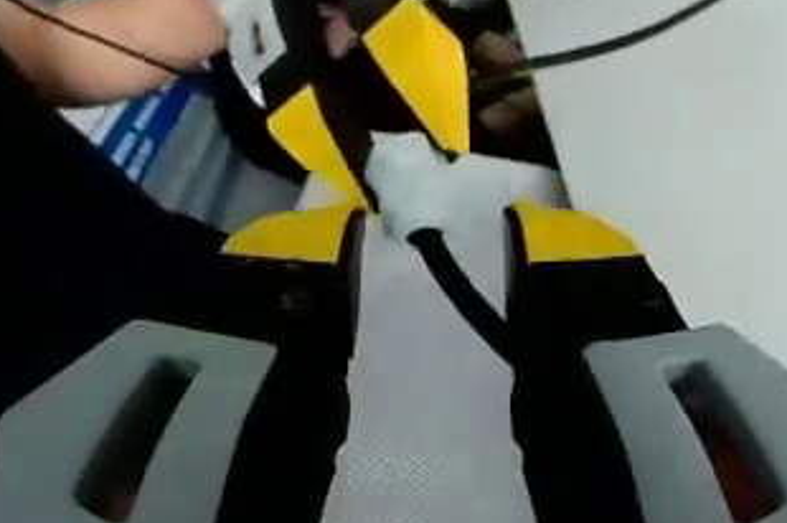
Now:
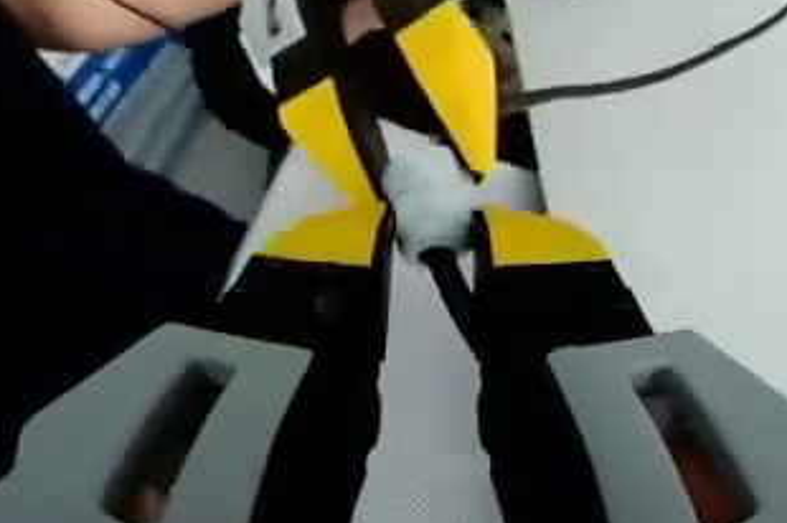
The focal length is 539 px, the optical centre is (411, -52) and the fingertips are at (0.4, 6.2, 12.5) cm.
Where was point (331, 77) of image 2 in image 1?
[310, 85]
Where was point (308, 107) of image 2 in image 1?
[292, 115]
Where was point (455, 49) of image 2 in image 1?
[422, 42]
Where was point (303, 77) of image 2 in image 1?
[286, 89]
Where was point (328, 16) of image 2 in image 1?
[309, 32]
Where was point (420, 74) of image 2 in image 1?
[388, 70]
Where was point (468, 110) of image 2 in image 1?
[439, 98]
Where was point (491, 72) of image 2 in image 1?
[460, 59]
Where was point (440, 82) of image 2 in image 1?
[409, 75]
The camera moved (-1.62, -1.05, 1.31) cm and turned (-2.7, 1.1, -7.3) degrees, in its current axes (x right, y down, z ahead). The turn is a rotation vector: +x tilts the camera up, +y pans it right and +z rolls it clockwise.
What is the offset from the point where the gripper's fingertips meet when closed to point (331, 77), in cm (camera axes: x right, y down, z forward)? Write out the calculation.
In image 1: (310, 85)
Lens distortion: small
Without the rotation = (310, 85) rotated by (2.7, -1.1, 7.3) degrees = (285, 44)
Disparity in x = 285 - 331 = -46 px
Pixels from centre = 285 - 411 = -126 px
Depth = (focal length · move right - pixels from centre · move ahead) / disparity = (539 · (-1.62) - (-126) · 1.31) / (-46) = (-873.18 - (-165.06)) / (-46) = -708.12 / (-46) = 15.4 cm
Right of the camera ≈ -2.4 cm
Down from the camera ≈ 3.8 cm
Offset = (right, down, depth) - fingertips = (-2.4, 3.8, 15.4) - (0.4, 6.2, 12.5) = (-2.8, -2.4, 2.9) cm
If I closed now, would that point be between the fingertips? no
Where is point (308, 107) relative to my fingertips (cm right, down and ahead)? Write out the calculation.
In image 1: (292, 115)
Lens distortion: small
Without the rotation = (292, 115) rotated by (2.7, -1.1, 7.3) degrees = (264, 71)
Disparity in x = 264 - 308 = -44 px
Pixels from centre = 264 - 411 = -147 px
Depth = (focal length · move right - pixels from centre · move ahead) / disparity = (539 · (-1.62) - (-147) · 1.31) / (-44) = (-873.18 - (-192.57)) / (-44) = -680.61 / (-44) = 15.5 cm
Right of the camera ≈ -3.1 cm
Down from the camera ≈ 4.8 cm
Offset = (right, down, depth) - fingertips = (-3.1, 4.8, 15.5) - (0.4, 6.2, 12.5) = (-3.5, -1.4, 3.0) cm
If I closed now, would that point be between the fingertips? no
